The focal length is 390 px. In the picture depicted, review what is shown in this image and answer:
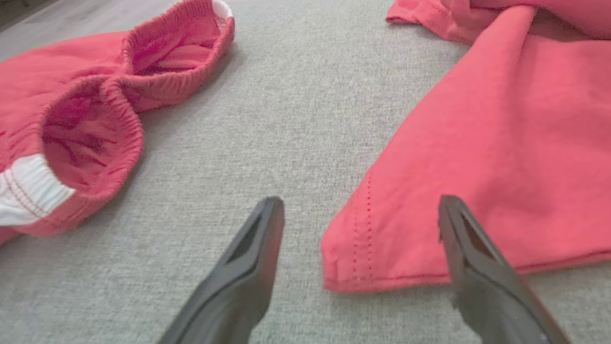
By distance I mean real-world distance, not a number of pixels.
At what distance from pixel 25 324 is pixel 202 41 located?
0.195 meters

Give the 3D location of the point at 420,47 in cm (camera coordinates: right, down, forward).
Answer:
(7.0, -7.6, 23.2)

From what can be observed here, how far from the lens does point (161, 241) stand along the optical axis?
0.160 m

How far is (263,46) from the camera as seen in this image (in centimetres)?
27.5

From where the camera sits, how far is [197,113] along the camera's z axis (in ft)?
0.726

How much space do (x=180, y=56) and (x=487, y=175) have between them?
0.711 ft

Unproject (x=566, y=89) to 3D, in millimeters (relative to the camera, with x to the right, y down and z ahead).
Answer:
(107, -34, 148)

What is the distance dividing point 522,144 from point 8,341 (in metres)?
0.197

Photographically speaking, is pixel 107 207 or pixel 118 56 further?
pixel 118 56

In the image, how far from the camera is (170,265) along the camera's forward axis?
15.1 cm

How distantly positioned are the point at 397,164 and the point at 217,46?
6.18 inches

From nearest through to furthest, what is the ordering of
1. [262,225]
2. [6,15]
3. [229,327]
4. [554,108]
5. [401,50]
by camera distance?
[229,327], [262,225], [554,108], [401,50], [6,15]

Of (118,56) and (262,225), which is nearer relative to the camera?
(262,225)

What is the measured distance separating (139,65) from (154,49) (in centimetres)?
1.7

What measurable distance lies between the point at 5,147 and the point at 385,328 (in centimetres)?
15.6

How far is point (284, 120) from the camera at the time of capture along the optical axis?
0.659 feet

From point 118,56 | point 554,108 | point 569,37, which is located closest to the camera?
point 554,108

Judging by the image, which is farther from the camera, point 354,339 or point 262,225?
point 354,339

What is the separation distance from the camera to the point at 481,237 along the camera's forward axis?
0.085 meters

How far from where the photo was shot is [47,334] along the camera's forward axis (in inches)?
5.62

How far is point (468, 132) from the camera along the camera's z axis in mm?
134

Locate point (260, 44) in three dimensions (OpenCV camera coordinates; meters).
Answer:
(-0.030, -0.089, 0.280)

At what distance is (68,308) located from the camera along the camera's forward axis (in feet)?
0.487
